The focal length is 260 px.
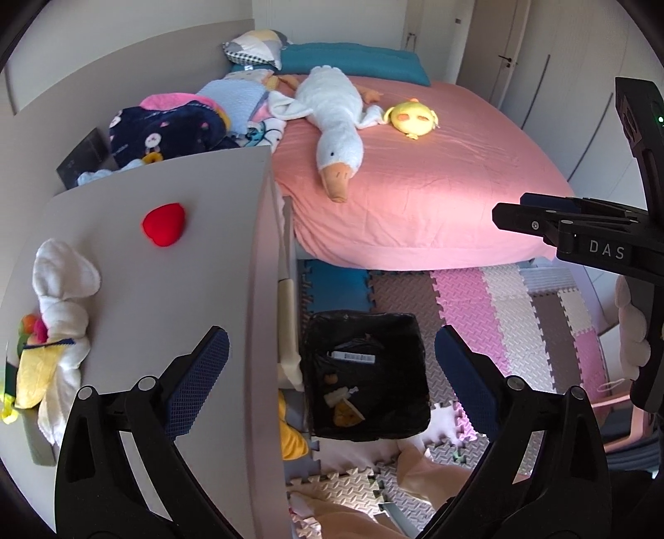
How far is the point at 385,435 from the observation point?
54.1cm

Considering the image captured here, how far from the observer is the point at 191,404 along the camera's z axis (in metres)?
0.070

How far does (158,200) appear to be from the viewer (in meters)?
0.241

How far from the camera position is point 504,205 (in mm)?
143

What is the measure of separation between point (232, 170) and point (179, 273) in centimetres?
14.4

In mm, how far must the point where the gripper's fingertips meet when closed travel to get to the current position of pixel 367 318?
658

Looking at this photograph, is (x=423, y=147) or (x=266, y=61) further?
(x=266, y=61)

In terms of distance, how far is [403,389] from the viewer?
742 mm

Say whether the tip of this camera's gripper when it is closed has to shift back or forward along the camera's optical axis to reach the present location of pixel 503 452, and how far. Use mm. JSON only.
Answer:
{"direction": "back", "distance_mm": 92}

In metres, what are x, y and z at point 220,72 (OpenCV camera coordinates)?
(-0.687, -1.169, 1.124)

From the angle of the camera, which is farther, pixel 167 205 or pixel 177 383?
pixel 167 205

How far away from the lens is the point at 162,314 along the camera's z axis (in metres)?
0.168

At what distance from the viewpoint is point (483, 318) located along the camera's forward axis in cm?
96.9

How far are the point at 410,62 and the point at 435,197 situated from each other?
143.3cm

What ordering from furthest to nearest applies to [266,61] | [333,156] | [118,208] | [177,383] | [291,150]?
[266,61] > [291,150] > [333,156] > [118,208] > [177,383]

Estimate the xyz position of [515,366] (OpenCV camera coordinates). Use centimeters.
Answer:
(78.8, 44.5, 83.6)

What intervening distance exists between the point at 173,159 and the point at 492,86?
2986 mm

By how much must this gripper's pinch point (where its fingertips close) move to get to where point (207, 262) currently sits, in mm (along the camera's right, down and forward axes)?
(-106, -36, 68)

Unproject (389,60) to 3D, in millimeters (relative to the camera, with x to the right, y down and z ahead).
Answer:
(399, -1445, 1357)

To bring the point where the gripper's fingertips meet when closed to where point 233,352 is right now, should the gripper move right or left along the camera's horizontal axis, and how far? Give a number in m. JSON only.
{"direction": "left", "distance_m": 0.068}

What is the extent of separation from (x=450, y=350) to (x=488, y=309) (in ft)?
3.710

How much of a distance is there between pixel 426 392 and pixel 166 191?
725 millimetres

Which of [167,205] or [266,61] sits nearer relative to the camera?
[167,205]

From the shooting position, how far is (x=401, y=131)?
0.921 m

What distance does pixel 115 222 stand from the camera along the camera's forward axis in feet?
0.724

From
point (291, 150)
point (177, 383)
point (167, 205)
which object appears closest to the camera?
point (177, 383)

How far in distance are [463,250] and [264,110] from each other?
0.954m
